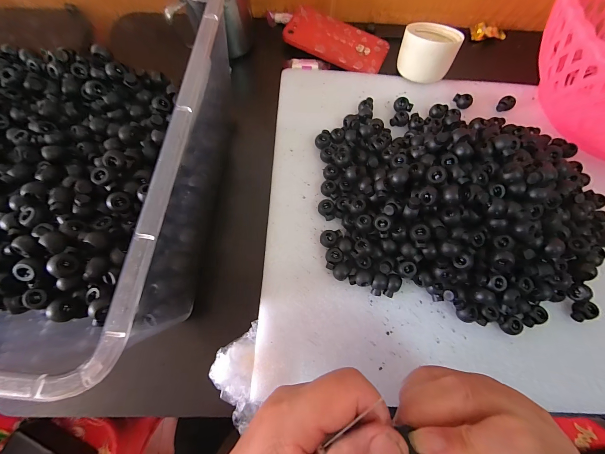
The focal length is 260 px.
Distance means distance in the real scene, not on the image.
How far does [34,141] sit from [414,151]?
359 millimetres

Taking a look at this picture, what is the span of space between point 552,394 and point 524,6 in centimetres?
48.3

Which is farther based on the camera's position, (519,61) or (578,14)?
(519,61)

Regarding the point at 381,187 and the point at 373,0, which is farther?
the point at 373,0

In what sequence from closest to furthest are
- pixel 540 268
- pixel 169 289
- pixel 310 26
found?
pixel 169 289 → pixel 540 268 → pixel 310 26

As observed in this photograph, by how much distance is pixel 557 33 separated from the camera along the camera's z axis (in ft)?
0.885

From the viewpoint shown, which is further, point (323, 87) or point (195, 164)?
point (323, 87)

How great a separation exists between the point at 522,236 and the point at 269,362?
0.802ft

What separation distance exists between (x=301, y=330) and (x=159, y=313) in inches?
4.71

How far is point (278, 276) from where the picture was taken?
0.255 meters

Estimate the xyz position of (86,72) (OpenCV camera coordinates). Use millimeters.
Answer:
(-218, -156, 264)

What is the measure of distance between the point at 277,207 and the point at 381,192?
4.22 inches

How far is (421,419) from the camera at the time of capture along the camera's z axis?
12.8cm

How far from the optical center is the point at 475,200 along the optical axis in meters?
0.224

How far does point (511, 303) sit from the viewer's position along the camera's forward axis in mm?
233

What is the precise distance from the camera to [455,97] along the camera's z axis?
0.328 meters

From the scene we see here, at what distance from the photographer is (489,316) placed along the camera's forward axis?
240 mm

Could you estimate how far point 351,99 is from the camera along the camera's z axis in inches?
12.84

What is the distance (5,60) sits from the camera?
26.7cm

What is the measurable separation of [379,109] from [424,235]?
0.589 ft

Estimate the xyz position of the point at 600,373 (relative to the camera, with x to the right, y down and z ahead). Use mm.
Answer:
(273, 134, 238)

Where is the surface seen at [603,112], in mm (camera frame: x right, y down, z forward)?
(291, -111, 252)

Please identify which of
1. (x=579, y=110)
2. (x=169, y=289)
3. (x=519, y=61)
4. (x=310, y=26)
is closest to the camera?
(x=169, y=289)
